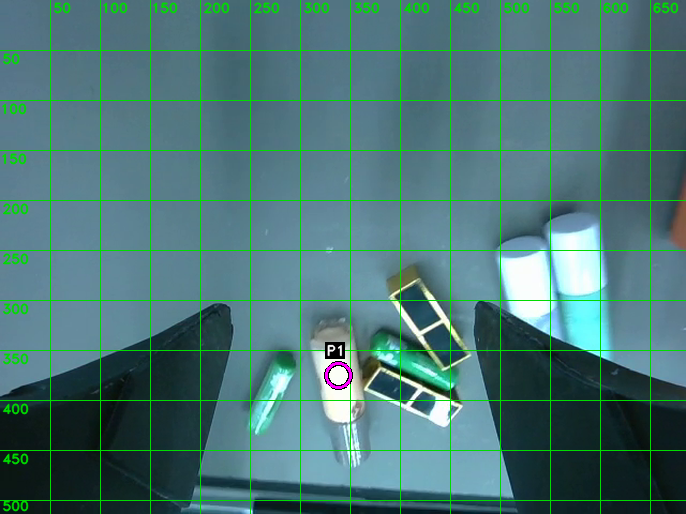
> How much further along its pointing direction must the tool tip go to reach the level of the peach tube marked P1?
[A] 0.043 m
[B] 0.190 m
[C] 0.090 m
A
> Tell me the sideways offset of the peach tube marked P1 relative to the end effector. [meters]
left 0.009 m
